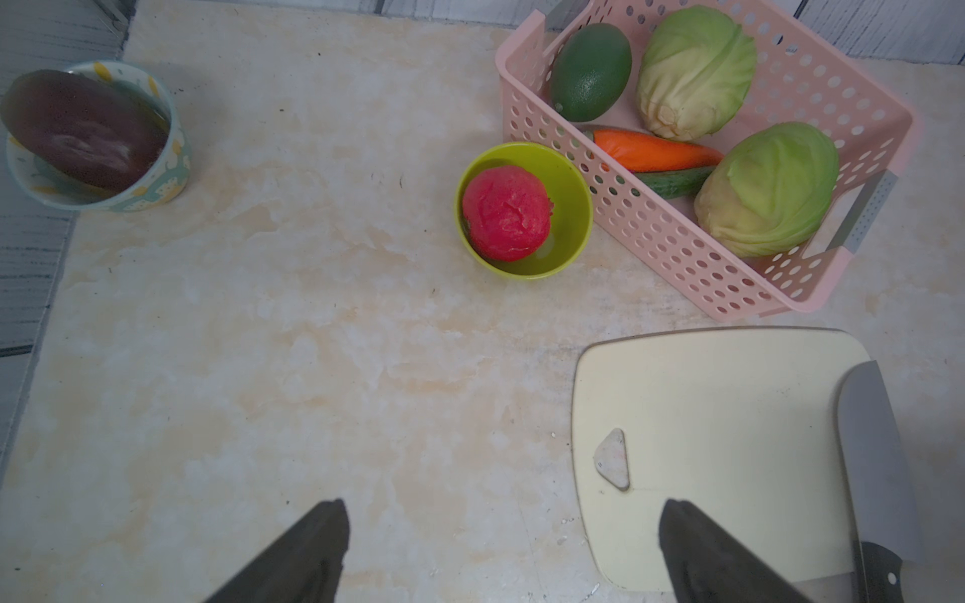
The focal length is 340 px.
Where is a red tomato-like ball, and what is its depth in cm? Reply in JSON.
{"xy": [507, 208], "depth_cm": 24.6}
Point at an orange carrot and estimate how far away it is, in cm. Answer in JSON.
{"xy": [641, 152], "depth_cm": 30.2}
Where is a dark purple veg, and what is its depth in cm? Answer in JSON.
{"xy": [98, 134], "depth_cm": 24.5}
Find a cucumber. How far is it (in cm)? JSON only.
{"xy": [678, 183], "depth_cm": 30.8}
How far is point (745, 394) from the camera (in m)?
0.298
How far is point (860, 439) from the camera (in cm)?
29.4
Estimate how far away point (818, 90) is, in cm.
29.0
